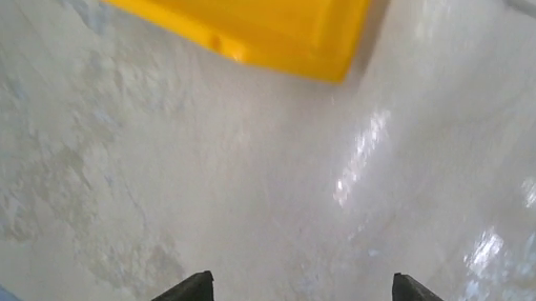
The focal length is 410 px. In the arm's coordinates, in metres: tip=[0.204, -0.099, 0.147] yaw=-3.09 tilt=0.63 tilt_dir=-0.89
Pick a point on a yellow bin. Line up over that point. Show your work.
Yellow bin: at (281, 13)
Spot straight below the gripper: (395, 181)
Error right in the picture ~ -0.081 m
Error up in the picture ~ 0.104 m
Picture right, in the arm's axes = (cos(yaw), sin(yaw)) = (cos(-3.09), sin(-3.09)) = (-0.999, -0.052)
Picture up, in the arm's axes = (-sin(yaw), cos(yaw)) = (0.052, -0.999)
Move = error right * picture right + error up * picture up = -0.081 * (-0.999, -0.052) + 0.104 * (0.052, -0.999) = (0.086, -0.100) m
Target = tip + move = (0.204, -0.099) + (0.086, -0.100) = (0.290, -0.199) m
Length of the move = sqrt(0.086**2 + (-0.100)**2) = 0.132 m
Lined up already (within 0.02 m)? 0.132 >= 0.02, so no
